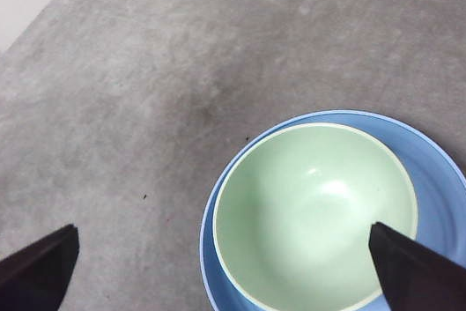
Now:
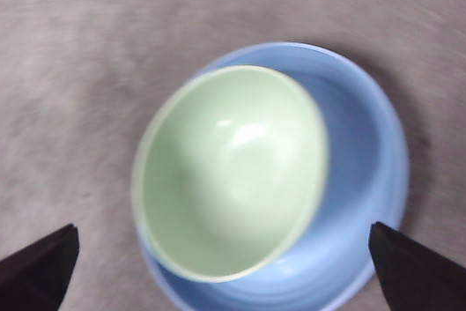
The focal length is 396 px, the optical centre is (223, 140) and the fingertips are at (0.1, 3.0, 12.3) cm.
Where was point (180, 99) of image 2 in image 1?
[272, 137]
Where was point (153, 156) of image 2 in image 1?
[232, 182]
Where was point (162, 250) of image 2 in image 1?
[226, 270]
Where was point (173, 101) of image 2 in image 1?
[265, 137]
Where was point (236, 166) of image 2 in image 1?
[308, 213]
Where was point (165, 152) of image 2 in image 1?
[243, 181]
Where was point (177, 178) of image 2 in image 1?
[250, 208]
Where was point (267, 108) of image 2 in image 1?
[355, 170]
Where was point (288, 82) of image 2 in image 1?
[388, 153]
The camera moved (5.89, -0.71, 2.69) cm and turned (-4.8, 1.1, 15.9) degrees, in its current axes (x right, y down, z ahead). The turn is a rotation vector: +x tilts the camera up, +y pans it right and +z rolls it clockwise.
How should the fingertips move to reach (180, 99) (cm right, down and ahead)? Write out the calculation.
Match in image 1: (272, 137)
Lens distortion: small
Corrected for the turn = (272, 137) rotated by (4.8, -1.1, -15.9) degrees = (257, 92)
Shift in x = 257 - 180 = 77 px
Pixels from centre = 257 - 223 = 34 px
Depth = (focal length * move right - pixels from centre * move ahead) / shift = (396 * 5.89 - 34 * 2.69) / 77 = (2332.44 - 91.46) / 77 = 2240.98 / 77 = 29.1 cm
Right of the camera = (x - centre x) * depth / focal length = (180 - 223) * 29.1 / 396 = -3.2 cm
Down from the camera = (y - centre y) * depth / focal length = (99 - 140) * 29.1 / 396 = -3.0 cm
Offset = (right, down, depth) - fingertips = (-3.2, -3.0, 29.1) - (0.1, 3.0, 12.3) = (-3.3, -6.0, 16.8) cm
Between the fingers? no
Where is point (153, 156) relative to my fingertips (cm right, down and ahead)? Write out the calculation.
Match in image 1: (232, 182)
Lens distortion: small
Corrected for the turn = (232, 182) rotated by (4.8, -1.1, -15.9) degrees = (231, 146)
Shift in x = 231 - 153 = 78 px
Pixels from centre = 231 - 223 = 8 px
Depth = (focal length * move right - pixels from centre * move ahead) / shift = (396 * 5.89 - 8 * 2.69) / 78 = (2332.44 - 21.52) / 78 = 2310.92 / 78 = 29.6 cm
Right of the camera = (x - centre x) * depth / focal length = (153 - 223) * 29.6 / 396 = -5.2 cm
Down from the camera = (y - centre y) * depth / focal length = (156 - 140) * 29.6 / 396 = 1.2 cm
Offset = (right, down, depth) - fingertips = (-5.2, 1.2, 29.6) - (0.1, 3.0, 12.3) = (-5.3, -1.8, 17.3) cm
Between the fingers? no
